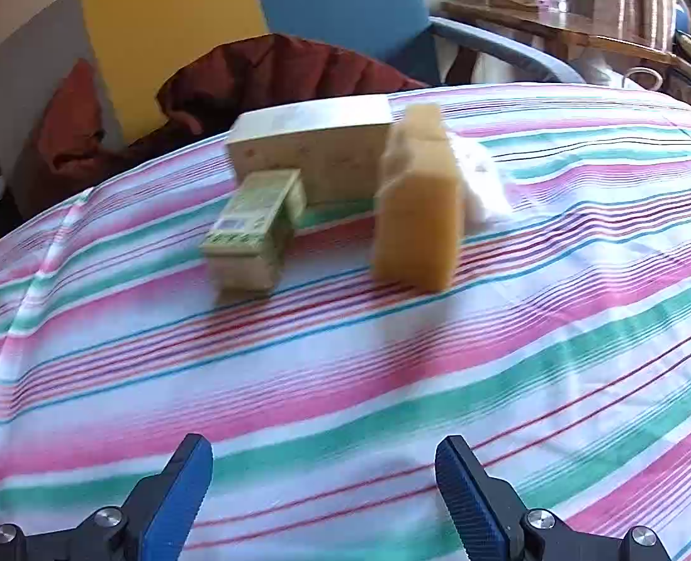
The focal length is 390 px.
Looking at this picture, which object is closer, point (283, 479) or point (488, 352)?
point (283, 479)

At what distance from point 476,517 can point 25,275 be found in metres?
0.354

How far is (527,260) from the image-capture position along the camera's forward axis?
18.2 centimetres

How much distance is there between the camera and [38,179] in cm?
55.0

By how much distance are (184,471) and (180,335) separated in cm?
9.8

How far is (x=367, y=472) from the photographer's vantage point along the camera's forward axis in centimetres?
11.9

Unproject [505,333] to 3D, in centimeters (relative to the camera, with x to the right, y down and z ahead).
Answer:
(6.8, 2.0, 15.3)

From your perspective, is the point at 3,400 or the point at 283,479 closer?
the point at 283,479

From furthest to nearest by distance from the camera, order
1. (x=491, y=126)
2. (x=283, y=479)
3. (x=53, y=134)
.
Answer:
(x=53, y=134) > (x=491, y=126) > (x=283, y=479)

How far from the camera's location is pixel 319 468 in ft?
0.400

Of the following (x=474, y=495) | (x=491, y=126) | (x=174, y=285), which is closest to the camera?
(x=474, y=495)

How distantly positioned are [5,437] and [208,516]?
0.146 m

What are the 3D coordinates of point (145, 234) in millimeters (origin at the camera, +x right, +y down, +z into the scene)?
(-138, -36, 243)

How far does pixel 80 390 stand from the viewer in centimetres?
15.5

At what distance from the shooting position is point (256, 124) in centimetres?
21.8

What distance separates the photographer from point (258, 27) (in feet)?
2.272

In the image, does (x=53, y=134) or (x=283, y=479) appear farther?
(x=53, y=134)

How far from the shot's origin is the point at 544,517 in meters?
0.067

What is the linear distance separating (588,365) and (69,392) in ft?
0.800

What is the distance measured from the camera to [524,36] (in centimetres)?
73.6

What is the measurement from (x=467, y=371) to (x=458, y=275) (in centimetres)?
5.3

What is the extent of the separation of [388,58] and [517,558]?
92.8cm

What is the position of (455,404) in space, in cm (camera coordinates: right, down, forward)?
(4.1, 4.5, 13.3)
